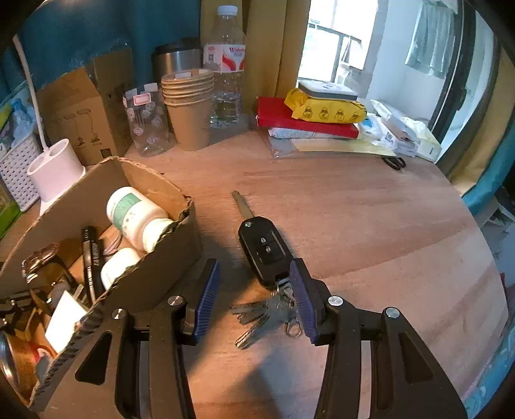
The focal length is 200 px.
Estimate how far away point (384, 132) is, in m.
0.326
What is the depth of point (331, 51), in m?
1.457
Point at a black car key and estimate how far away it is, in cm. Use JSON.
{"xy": [267, 252], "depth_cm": 16.6}
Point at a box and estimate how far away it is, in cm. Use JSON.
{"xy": [88, 210], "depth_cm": 15.3}
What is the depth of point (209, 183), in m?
0.239
